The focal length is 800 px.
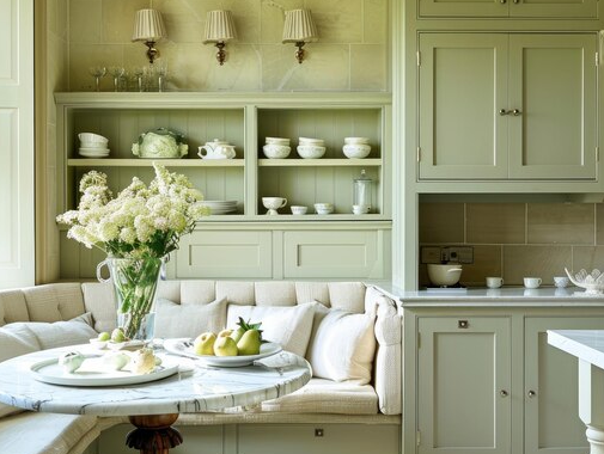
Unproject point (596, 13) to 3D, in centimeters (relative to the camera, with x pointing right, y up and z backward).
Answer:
(142, 103, -392)

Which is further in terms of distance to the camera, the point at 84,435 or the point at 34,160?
the point at 34,160

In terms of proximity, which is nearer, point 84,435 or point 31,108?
point 84,435

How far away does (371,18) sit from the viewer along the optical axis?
4.49 meters

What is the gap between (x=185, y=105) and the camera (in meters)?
4.27

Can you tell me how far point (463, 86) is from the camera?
3.89 metres

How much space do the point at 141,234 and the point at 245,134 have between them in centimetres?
183

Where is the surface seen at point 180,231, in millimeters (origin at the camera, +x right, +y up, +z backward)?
(-405, -14, -2642)

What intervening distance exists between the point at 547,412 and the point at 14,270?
8.76ft

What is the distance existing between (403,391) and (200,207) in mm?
1529

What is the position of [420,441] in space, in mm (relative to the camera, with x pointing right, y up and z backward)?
(548, -994, -3715)

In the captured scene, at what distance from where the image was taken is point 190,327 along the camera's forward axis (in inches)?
156

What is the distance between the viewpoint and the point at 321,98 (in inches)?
168

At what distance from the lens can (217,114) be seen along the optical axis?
4478 millimetres

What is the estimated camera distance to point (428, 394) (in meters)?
3.72

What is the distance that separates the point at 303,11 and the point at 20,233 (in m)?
1.90

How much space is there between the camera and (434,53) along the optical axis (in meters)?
3.88

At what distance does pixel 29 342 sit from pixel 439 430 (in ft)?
6.22

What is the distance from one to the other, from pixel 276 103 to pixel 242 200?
58 centimetres

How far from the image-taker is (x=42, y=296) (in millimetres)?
3889
